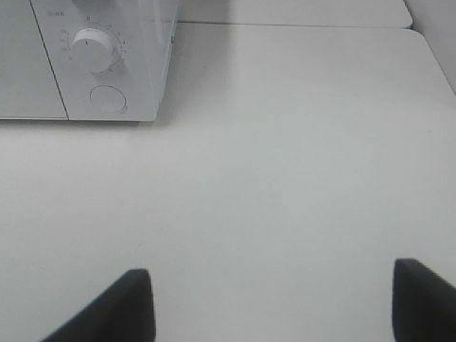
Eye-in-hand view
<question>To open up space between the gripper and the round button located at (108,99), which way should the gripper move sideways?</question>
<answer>Right.</answer>
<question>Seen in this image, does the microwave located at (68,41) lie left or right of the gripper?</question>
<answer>Left.</answer>
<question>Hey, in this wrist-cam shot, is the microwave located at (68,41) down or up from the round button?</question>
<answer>Up.</answer>
